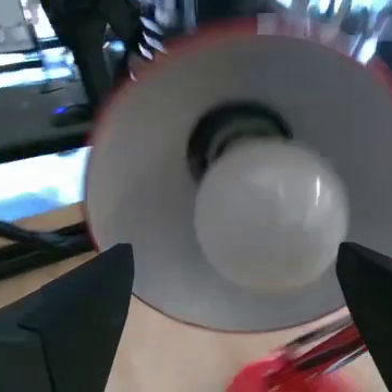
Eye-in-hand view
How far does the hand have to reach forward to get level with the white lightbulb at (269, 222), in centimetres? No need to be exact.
Estimated 2cm.
